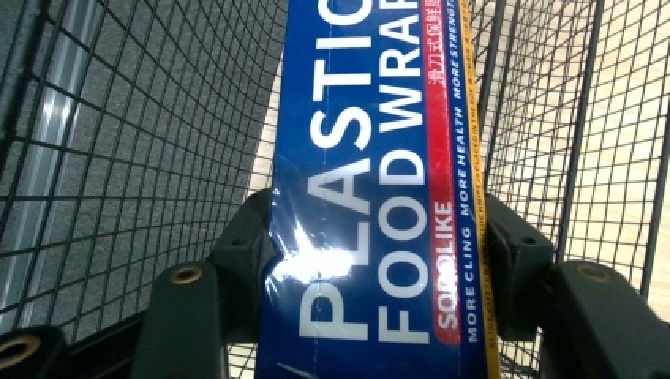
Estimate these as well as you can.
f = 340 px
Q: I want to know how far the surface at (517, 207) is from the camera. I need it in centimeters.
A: 31.2 cm
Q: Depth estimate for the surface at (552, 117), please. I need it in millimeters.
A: 318 mm
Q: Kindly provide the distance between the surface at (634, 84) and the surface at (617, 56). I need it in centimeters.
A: 3.1 cm
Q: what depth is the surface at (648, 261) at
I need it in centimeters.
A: 18.7 cm
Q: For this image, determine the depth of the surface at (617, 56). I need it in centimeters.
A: 32.1 cm
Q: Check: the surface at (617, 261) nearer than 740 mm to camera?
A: yes
